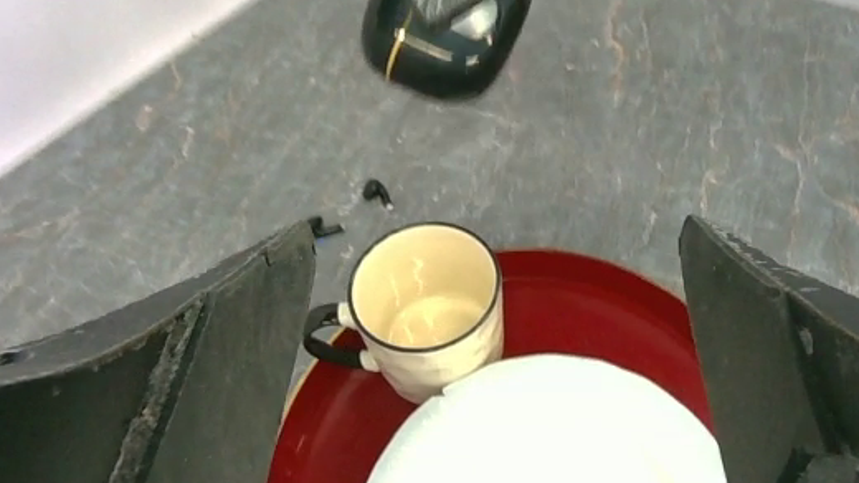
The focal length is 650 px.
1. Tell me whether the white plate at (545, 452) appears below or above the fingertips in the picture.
In the picture, the white plate at (545, 452) is below the fingertips.
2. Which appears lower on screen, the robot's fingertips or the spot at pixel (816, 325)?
The spot at pixel (816, 325) is lower in the image.
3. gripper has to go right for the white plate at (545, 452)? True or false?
true
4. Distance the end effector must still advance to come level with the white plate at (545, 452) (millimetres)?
Depth-wise, along the approach, the white plate at (545, 452) lies in front of the fingers by 26 millimetres.
